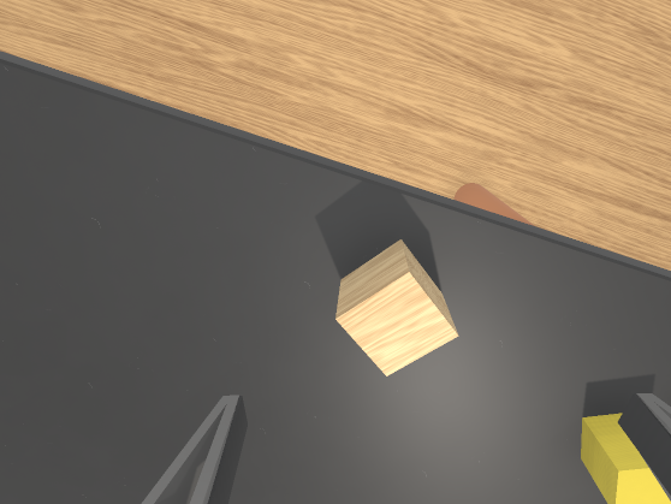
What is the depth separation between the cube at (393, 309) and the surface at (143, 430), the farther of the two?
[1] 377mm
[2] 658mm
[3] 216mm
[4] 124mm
4
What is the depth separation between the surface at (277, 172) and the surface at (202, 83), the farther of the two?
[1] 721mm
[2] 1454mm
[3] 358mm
1
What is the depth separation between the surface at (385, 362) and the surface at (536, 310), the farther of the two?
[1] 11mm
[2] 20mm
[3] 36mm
3
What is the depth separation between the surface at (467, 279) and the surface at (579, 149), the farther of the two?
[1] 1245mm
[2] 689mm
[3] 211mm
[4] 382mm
2
